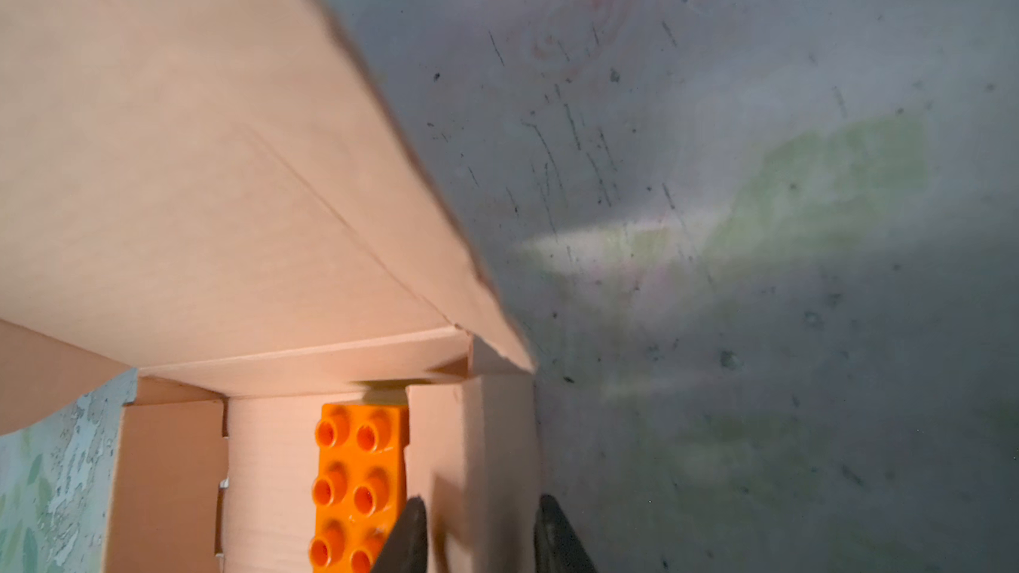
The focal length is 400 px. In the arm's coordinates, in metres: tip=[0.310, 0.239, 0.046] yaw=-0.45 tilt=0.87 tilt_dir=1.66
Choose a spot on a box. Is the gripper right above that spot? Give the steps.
Box: at (167, 204)
Where the gripper would land: (470, 518)
Offset right in the image ≈ -0.015 m
Offset up in the image ≈ 0.053 m
Image right, in the arm's axes = (cos(yaw), sin(yaw)) = (cos(-0.45), sin(-0.45)) = (0.900, -0.435)
Image up, in the arm's axes = (-sin(yaw), cos(yaw)) = (0.435, 0.900)
Move = offset right · image right + offset up · image up = -0.015 · (0.900, -0.435) + 0.053 · (0.435, 0.900) = (0.010, 0.054) m
New position = tip + move = (0.310, 0.239) + (0.010, 0.054) = (0.320, 0.293) m
Length of the move = √(0.010² + 0.054²) = 0.055 m
Lined up (within 0.02 m)? 0.055 ≥ 0.02, so no
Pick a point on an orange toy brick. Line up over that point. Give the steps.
Orange toy brick: at (363, 432)
Where the gripper would land: (470, 518)
Offset right in the image ≈ -0.042 m
Offset up in the image ≈ 0.016 m
Image right, in the arm's axes = (cos(yaw), sin(yaw)) = (cos(-0.45), sin(-0.45)) = (0.900, -0.435)
Image up, in the arm's axes = (-sin(yaw), cos(yaw)) = (0.435, 0.900)
Move = offset right · image right + offset up · image up = -0.042 · (0.900, -0.435) + 0.016 · (0.435, 0.900) = (-0.031, 0.033) m
New position = tip + move = (0.310, 0.239) + (-0.031, 0.033) = (0.279, 0.272) m
Length of the move = √((-0.031)² + 0.033²) = 0.045 m
Already lined up (within 0.02 m)? 0.045 ≥ 0.02, so no
